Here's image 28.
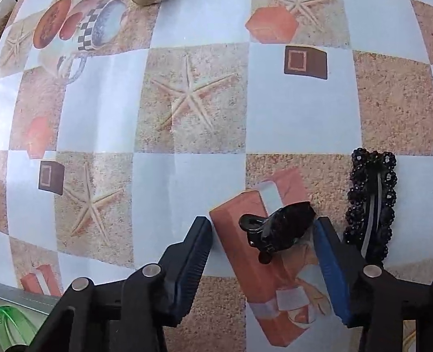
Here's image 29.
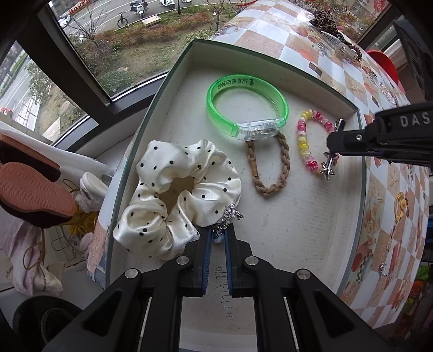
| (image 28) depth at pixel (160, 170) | 13.6 cm. |
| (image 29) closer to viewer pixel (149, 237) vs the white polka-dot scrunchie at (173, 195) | Pixel (149, 237). |
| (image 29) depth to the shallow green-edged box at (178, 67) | 12.3 cm. |
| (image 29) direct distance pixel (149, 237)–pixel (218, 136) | 10.1 cm. |
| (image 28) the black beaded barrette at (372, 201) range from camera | 11.1 cm. |
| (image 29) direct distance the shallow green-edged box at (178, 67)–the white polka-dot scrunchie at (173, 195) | 11.5 cm. |
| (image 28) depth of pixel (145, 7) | 14.4 cm. |
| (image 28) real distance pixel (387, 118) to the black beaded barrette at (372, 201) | 5.2 cm. |
